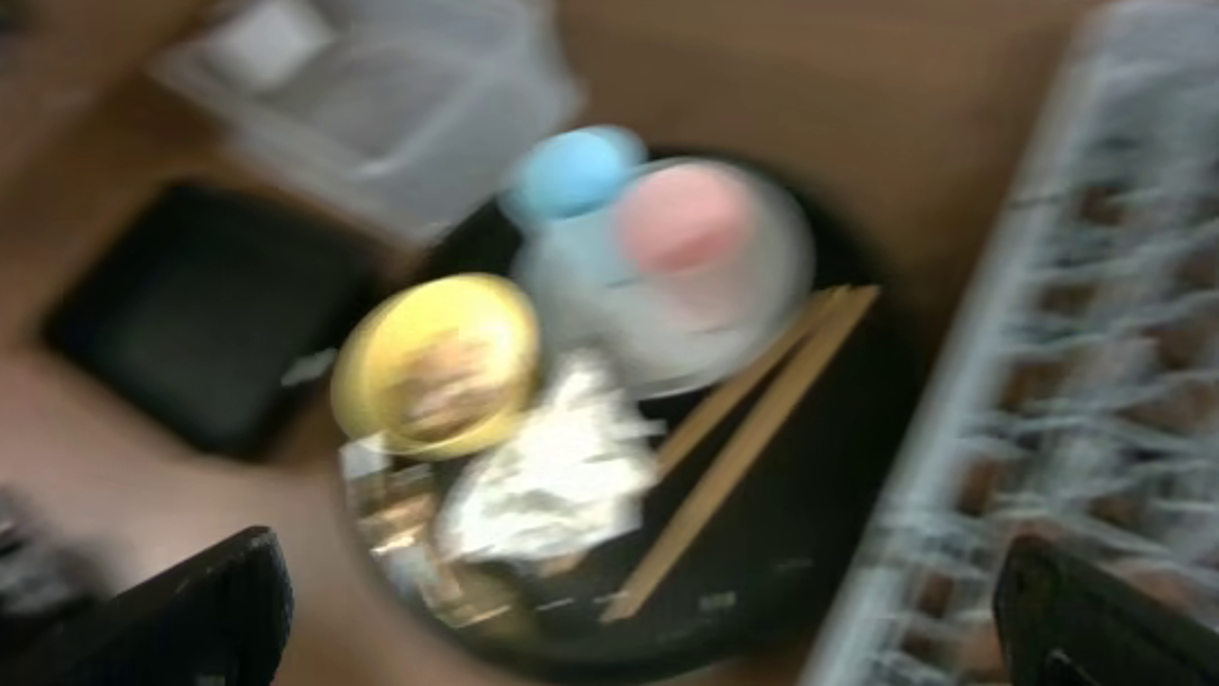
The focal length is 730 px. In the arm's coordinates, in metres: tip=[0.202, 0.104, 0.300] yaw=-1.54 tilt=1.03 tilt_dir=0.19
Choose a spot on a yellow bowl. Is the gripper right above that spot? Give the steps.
Yellow bowl: pixel (471, 302)
Spot straight below the gripper: below the image
Gap right in the image: about -0.187 m
Gap up in the image: about 0.247 m
Image right, in the arm's axes = (cos(yaw), sin(yaw)) = (cos(-1.54), sin(-1.54)) = (0.031, -1.000)
Image up, in the arm's axes = (-sin(yaw), cos(yaw)) = (1.000, 0.031)
Move = gap right * image right + gap up * image up = -0.187 * (0.031, -1.000) + 0.247 * (1.000, 0.031) = (0.241, 0.195) m
Goal = tip + move = (0.202, 0.104) + (0.241, 0.195) = (0.443, 0.299) m
Distance to move = sqrt(0.241^2 + 0.195^2) = 0.310 m
Lined up (within 0.02 m)? 0.310 >= 0.02, so no
